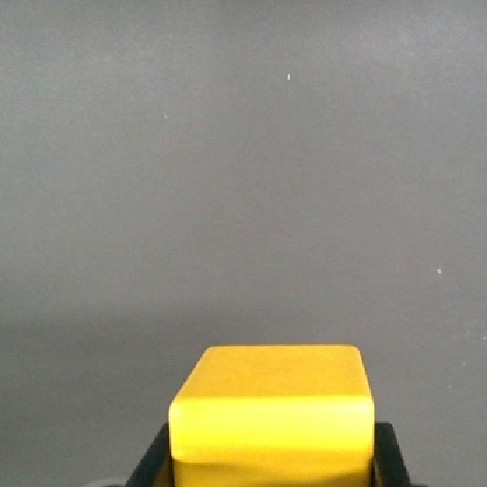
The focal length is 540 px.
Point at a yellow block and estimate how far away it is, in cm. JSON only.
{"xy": [272, 421], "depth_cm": 12.7}
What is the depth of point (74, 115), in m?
0.514
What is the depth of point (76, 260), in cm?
54.5
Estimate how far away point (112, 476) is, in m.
0.597
